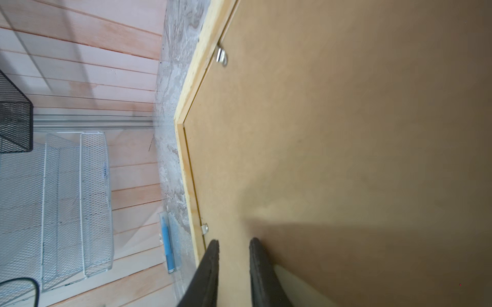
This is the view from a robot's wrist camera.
- Could you estimate how far the frame strip near x=185, y=164 is from the fingertips of the gripper?
- It measures 11.6 centimeters.
